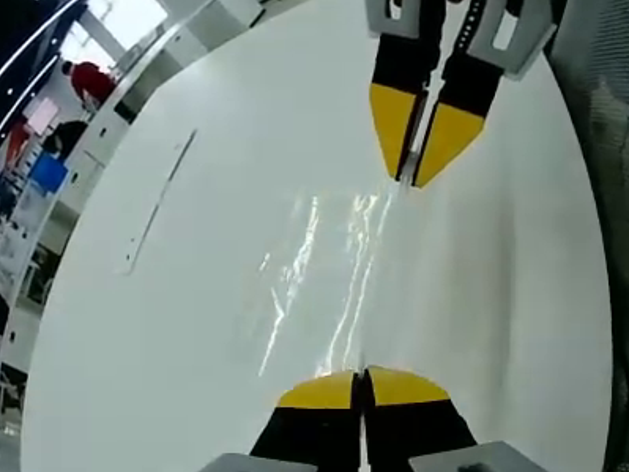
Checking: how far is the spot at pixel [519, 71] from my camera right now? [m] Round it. It's roughly 0.10m from the lens.
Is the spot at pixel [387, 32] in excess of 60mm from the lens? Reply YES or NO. YES.
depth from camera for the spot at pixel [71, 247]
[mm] About 805mm.
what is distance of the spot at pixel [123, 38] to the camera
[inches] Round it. The camera is 170in from the spot at pixel [123, 38].
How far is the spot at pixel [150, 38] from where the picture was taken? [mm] That's 3959mm.
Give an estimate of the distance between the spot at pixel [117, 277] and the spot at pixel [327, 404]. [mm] Close to 537mm.
